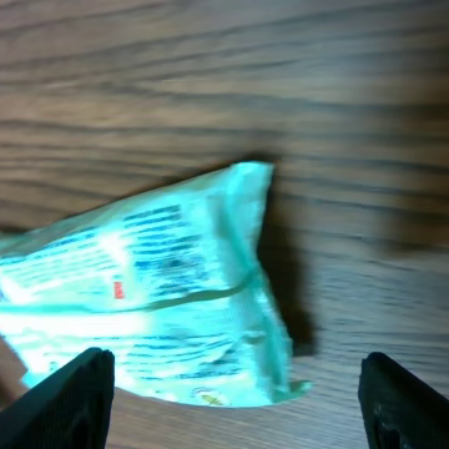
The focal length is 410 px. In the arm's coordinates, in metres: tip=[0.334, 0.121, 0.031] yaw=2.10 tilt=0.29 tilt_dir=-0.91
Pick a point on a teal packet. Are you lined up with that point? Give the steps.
Teal packet: at (135, 280)
Where the gripper would land: (262, 306)
Gap right in the image: about -0.037 m
Gap up in the image: about 0.006 m
Image right, in the arm's axes = (cos(yaw), sin(yaw)) = (cos(2.10), sin(2.10)) = (-0.505, 0.863)
Image up, in the arm's axes = (-sin(yaw), cos(yaw)) = (-0.863, -0.505)
Move = gap right * image right + gap up * image up = -0.037 * (-0.505, 0.863) + 0.006 * (-0.863, -0.505) = (0.014, -0.035) m
Target = tip + move = (0.334, 0.121) + (0.014, -0.035) = (0.348, 0.086) m
Length of the move = sqrt(0.014^2 + (-0.035)^2) = 0.038 m
Lined up (within 0.02 m)? 0.038 >= 0.02, so no
